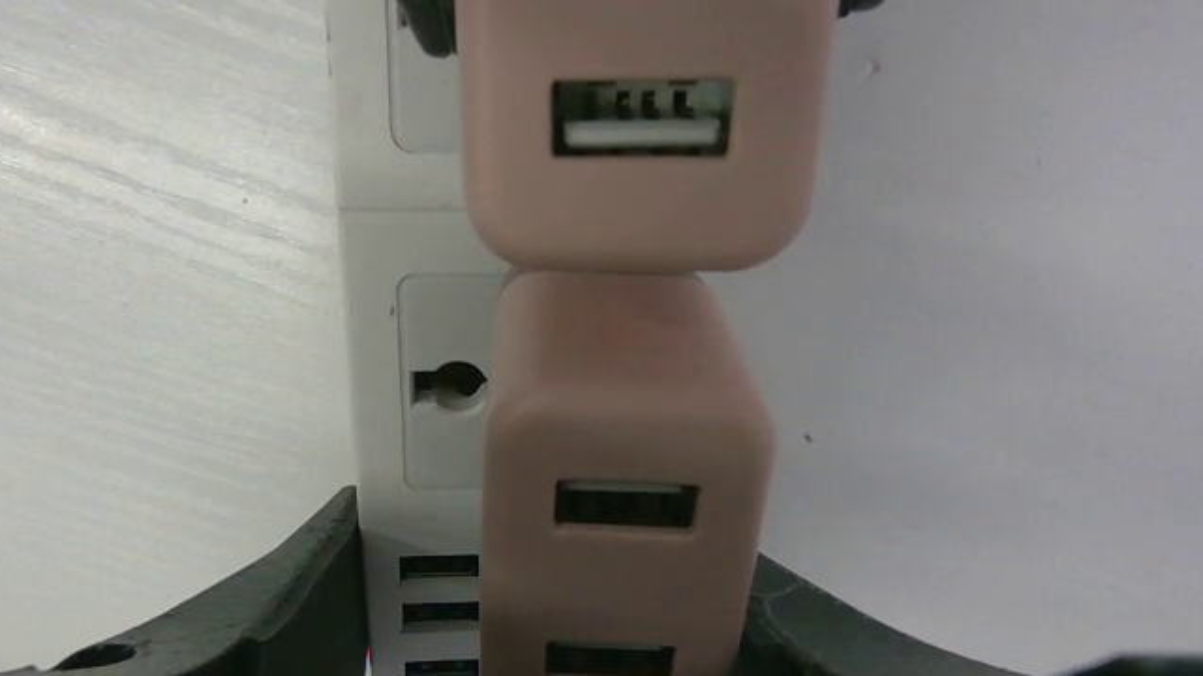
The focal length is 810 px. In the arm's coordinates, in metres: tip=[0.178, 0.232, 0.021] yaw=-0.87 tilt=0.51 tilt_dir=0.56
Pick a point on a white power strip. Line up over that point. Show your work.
White power strip: pixel (425, 275)
Where the gripper would land: (514, 499)
Offset right in the picture ≈ -0.014 m
Offset up in the picture ≈ 0.047 m
Picture right, in the arm's axes = (cos(yaw), sin(yaw)) = (cos(-0.87), sin(-0.87)) = (0.645, -0.764)
Picture up, in the arm's axes = (-sin(yaw), cos(yaw)) = (0.764, 0.645)
Move = offset right * picture right + offset up * picture up = -0.014 * (0.645, -0.764) + 0.047 * (0.764, 0.645) = (0.027, 0.041) m
Goal = tip + move = (0.178, 0.232) + (0.027, 0.041) = (0.205, 0.273) m
Length of the move = sqrt(0.027^2 + 0.041^2) = 0.049 m
Lined up to begin with (within 0.02 m)? 0.049 >= 0.02, so no
